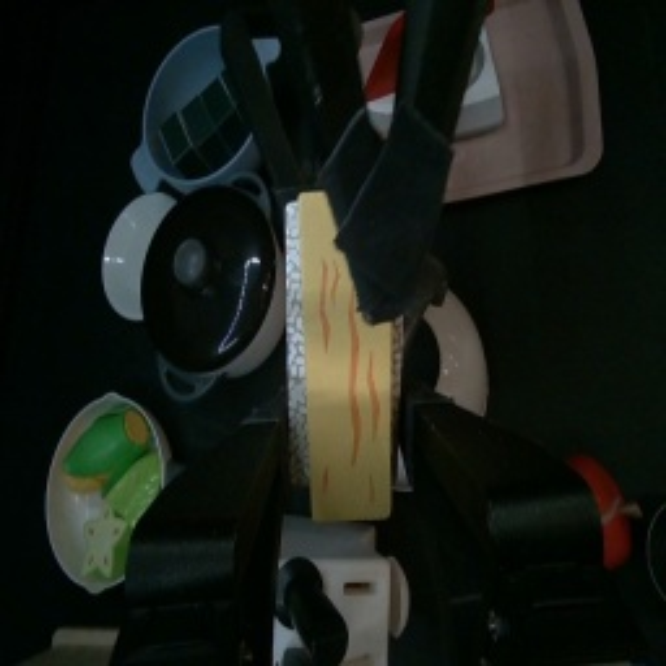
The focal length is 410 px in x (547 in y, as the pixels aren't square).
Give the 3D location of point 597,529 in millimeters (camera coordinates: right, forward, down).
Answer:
(47, 72, 26)

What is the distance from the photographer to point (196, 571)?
69mm

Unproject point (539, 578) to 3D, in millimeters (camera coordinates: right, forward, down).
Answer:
(36, 71, 32)

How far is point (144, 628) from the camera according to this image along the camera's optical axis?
0.068 meters

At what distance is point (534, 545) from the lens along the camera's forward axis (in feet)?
0.235

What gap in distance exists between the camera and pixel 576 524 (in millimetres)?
72

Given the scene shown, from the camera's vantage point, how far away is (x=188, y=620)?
0.226 feet

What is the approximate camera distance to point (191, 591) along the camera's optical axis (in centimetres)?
6.9

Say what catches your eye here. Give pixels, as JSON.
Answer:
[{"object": "egg sushi", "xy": [347, 365]}]

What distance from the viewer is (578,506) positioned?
73 millimetres

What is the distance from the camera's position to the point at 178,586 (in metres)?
0.069
